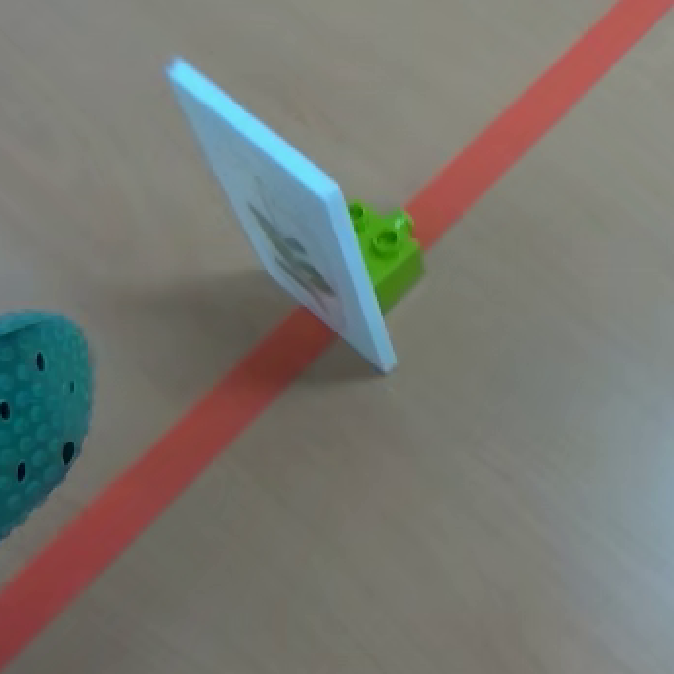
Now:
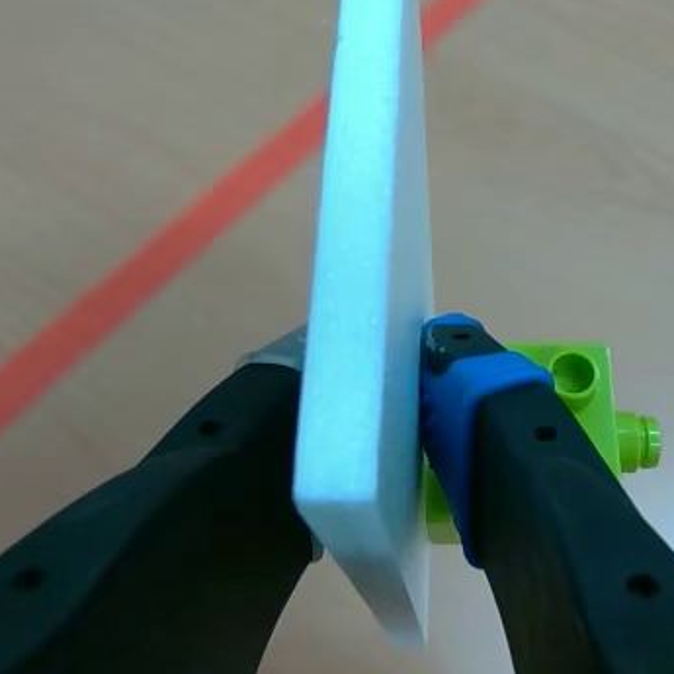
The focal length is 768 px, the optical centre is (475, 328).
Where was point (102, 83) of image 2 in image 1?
[366, 13]
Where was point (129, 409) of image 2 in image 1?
[401, 375]
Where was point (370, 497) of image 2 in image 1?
moved
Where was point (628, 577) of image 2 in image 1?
on the gripper
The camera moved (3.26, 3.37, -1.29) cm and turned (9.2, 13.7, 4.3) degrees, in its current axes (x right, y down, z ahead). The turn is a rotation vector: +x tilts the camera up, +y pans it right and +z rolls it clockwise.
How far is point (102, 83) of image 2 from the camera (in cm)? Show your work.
Same point in image 1: (366, 13)
Lens distortion: small
Corrected for the turn = (366, 13) rotated by (-9.2, -13.7, -4.3) degrees = (159, 150)
Parallax in y = 150 - 83 = 67 px
Pixels from centre = 150 - 328 = -178 px
Depth = (focal length * move down - pixels from centre * move ahead) / parallax = (768 * 3.37 - (-178) * (-1.29)) / 67 = (2588.16 - 229.62) / 67 = 2358.54 / 67 = 35.2 cm
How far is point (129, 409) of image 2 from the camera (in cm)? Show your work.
Same point in image 1: (401, 375)
Lens distortion: small
Corrected for the turn = (401, 375) rotated by (-9.2, -13.7, -4.3) degrees = (212, 521)
Parallax in y = 521 - 409 = 112 px
Pixels from centre = 521 - 328 = 193 px
Depth = (focal length * move down - pixels from centre * move ahead) / parallax = (768 * 3.37 - 193 * (-1.29)) / 112 = (2588.16 - (-248.97)) / 112 = 2837.13 / 112 = 25.3 cm
